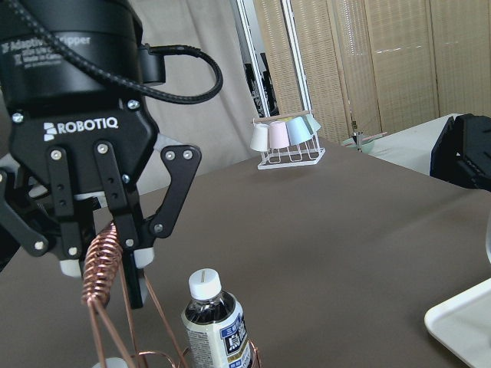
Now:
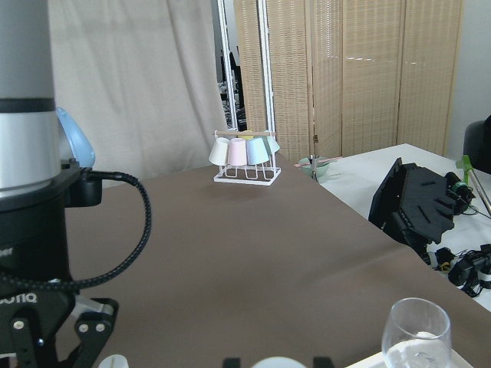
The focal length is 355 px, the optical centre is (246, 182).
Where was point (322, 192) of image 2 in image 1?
[373, 160]
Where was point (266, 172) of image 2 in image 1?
[311, 153]
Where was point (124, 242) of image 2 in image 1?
[178, 230]
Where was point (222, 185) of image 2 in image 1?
[268, 171]
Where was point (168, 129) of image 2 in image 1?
[204, 135]
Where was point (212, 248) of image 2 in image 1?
[267, 223]
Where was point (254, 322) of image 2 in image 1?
[326, 278]
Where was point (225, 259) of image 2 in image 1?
[283, 229]
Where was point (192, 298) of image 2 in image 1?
[255, 266]
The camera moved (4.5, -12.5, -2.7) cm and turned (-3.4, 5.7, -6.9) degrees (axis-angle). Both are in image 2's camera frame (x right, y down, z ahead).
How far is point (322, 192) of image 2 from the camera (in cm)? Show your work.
Same point in image 1: (373, 160)
Lens distortion: small
With the camera's turn undone = (373, 160) rotated by (3.4, -5.7, 6.9) degrees = (338, 153)
Parallax in y = 153 - 192 = -39 px
Pixels from centre = 153 - 182 = -29 px
Depth = (focal length · move down - pixels from centre · move ahead) / parallax = (355 · (-12.5) - (-29) · (-2.7)) / (-39) = (-4437.5 - 78.3) / (-39) = -4515.8 / (-39) = 115.8 cm
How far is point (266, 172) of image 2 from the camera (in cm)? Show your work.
Same point in image 1: (311, 153)
Lens distortion: small
With the camera's turn undone = (311, 153) rotated by (3.4, -5.7, 6.9) degrees = (280, 138)
Parallax in y = 138 - 172 = -34 px
Pixels from centre = 138 - 182 = -44 px
Depth = (focal length · move down - pixels from centre · move ahead) / parallax = (355 · (-12.5) - (-44) · (-2.7)) / (-34) = (-4437.5 - 118.8) / (-34) = -4556.3 / (-34) = 134.0 cm
